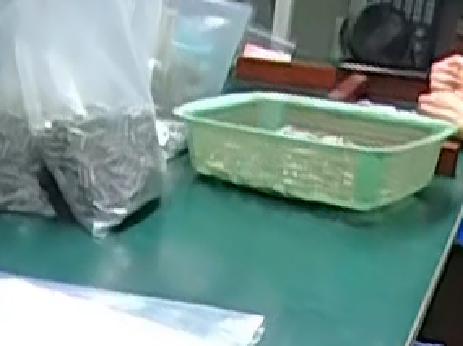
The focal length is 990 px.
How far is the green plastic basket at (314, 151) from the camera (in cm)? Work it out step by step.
Opposite edges: (173, 114), (440, 153)
Real size ≈ 31.1 cm
Size in pixels = √((440 - 173)² + (153 - 114)²) = 270 px
Depth = focal length × real size / size in pixels = 990 × 31.1 / 270 = 114.0 cm
